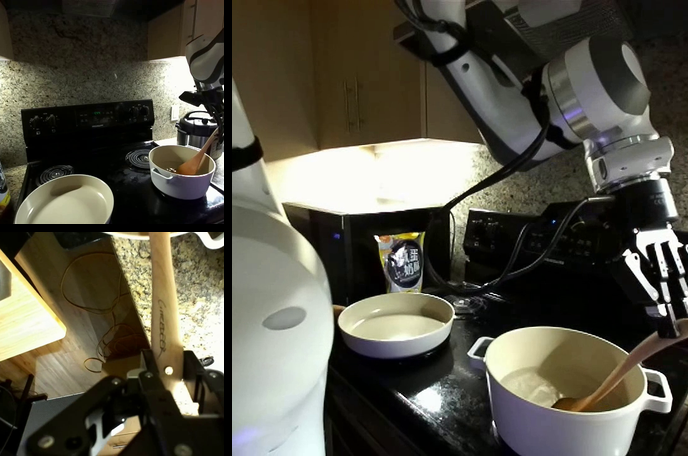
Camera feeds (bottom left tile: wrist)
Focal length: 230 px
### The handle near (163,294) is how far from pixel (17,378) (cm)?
226.5 centimeters.

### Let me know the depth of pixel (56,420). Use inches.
3.7 inches.

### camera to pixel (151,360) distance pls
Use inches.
5.8 inches.

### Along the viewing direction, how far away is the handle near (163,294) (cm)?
16.4 centimeters.

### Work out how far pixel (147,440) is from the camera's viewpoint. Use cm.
8.3 centimeters.

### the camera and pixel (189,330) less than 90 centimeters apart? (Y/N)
Y.

